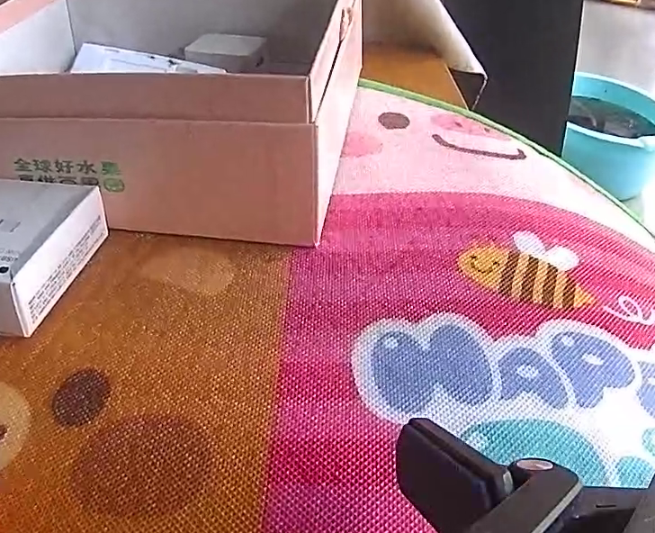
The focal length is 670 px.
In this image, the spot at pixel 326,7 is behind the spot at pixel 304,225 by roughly thirteen centimetres.
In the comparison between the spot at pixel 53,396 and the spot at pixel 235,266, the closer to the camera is the spot at pixel 53,396.
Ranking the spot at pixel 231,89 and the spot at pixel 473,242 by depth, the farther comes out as the spot at pixel 473,242.
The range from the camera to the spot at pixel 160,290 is twenty-three centimetres.
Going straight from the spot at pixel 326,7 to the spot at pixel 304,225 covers nineteen centimetres.
